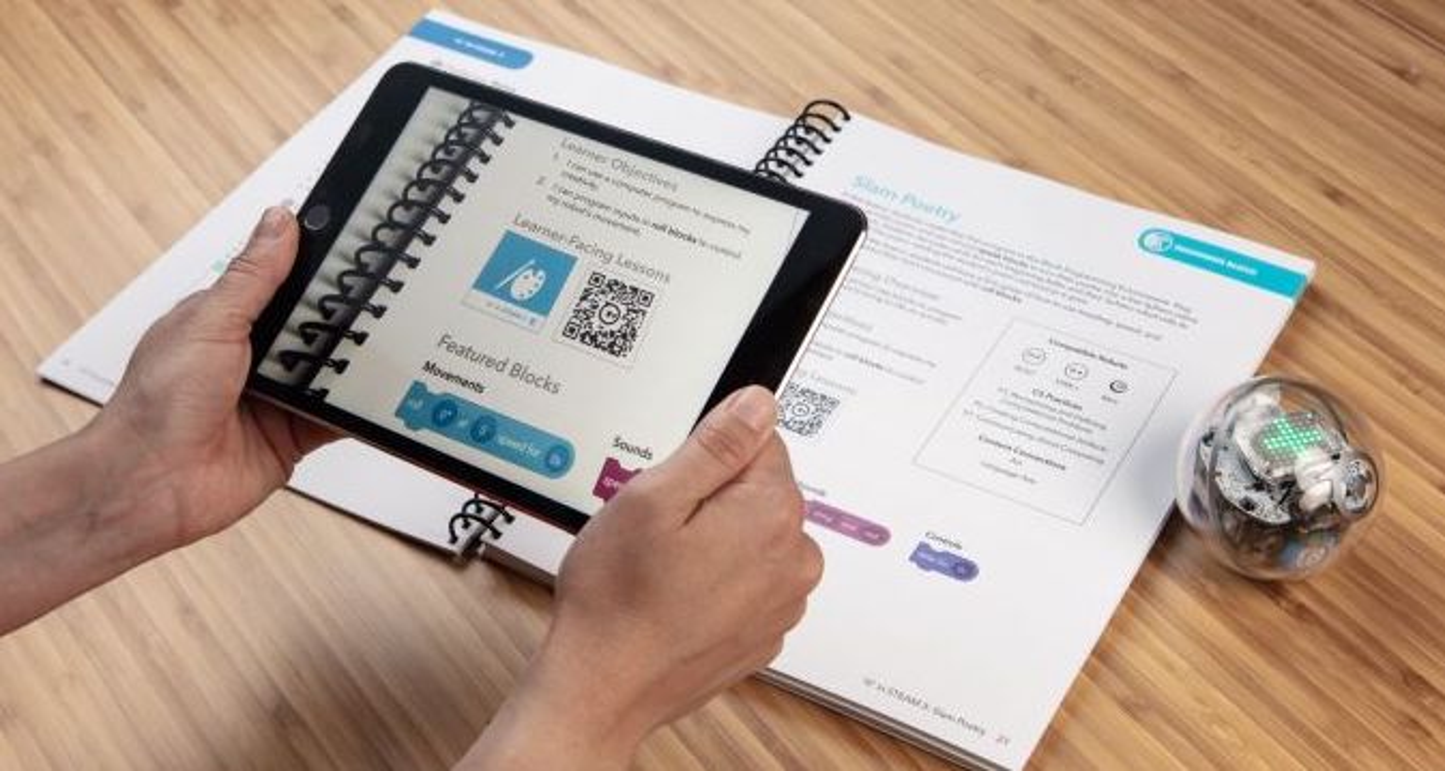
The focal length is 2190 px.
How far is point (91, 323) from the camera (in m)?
0.946
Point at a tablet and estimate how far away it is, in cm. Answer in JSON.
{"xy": [535, 293], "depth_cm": 79.9}
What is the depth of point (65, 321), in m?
0.948
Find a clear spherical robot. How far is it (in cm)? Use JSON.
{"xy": [1278, 477], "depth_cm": 80.0}
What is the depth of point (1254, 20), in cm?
101.0
